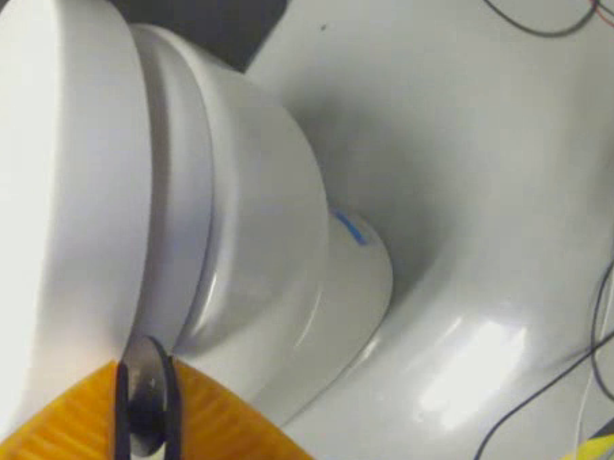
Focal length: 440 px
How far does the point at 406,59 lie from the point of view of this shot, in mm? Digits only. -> 618
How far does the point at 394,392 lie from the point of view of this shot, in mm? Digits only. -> 528
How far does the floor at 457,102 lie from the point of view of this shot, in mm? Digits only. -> 567
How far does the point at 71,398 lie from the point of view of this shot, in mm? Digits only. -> 105
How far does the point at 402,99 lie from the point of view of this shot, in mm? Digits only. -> 618
